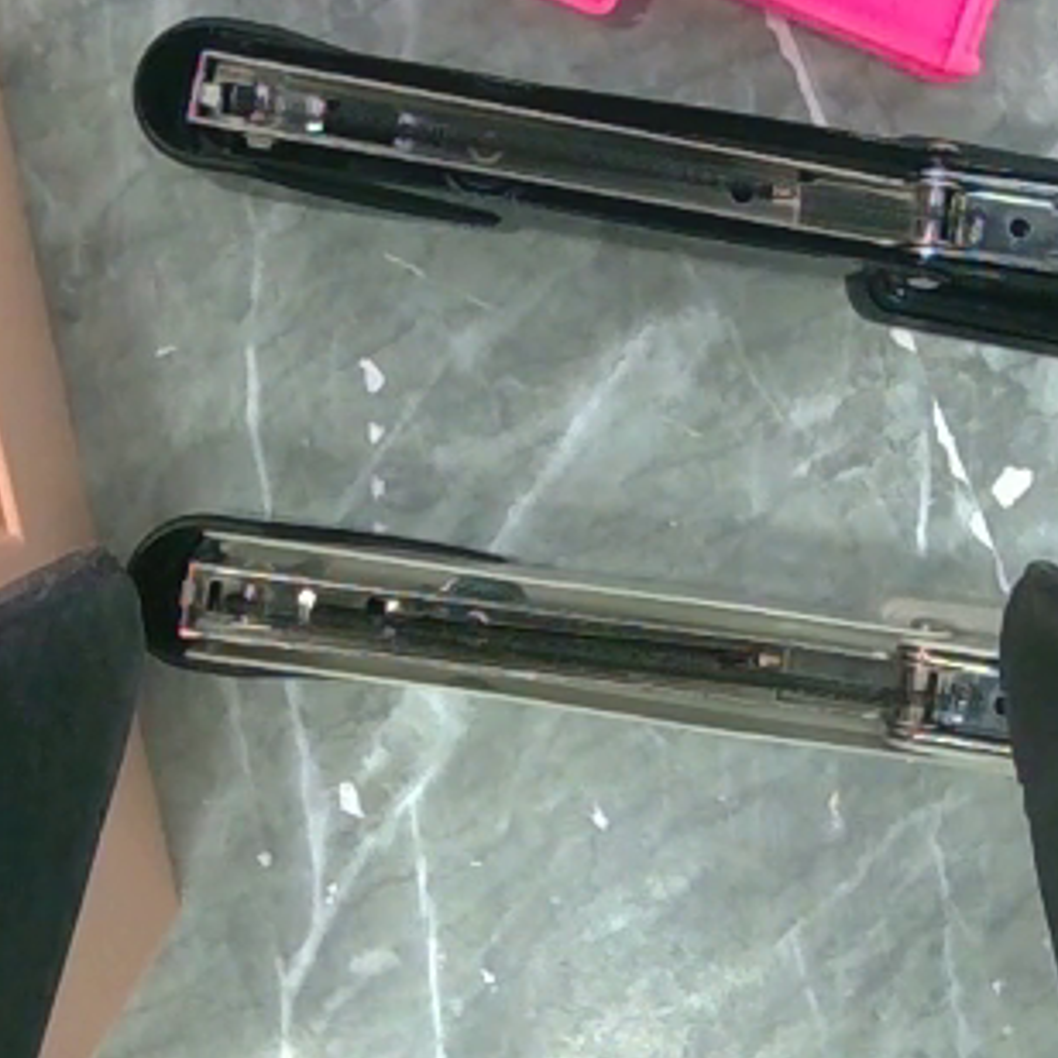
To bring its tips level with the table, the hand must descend 5.6 inches.
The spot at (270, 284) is 0.0 inches above the table.
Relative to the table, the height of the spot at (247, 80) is 1.0 inches.
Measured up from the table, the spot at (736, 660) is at 0.9 inches.
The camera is 11.5 inches above the table.
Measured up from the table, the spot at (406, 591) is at 0.9 inches.
